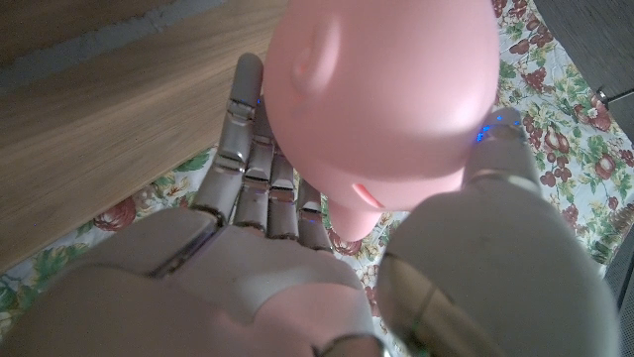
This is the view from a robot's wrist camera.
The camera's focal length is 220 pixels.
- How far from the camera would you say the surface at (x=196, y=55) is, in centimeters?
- Its depth is about 24.9 cm.
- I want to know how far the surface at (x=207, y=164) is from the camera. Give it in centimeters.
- Approximately 43.1 cm.
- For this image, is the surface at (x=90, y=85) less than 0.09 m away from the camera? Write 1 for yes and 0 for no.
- 0
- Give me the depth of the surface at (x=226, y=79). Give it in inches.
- I'd estimate 12.3 in.
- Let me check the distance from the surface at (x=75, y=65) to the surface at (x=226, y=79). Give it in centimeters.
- I get 15.5 cm.
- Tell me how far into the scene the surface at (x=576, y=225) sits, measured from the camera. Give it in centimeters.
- Maybe 60.1 cm.
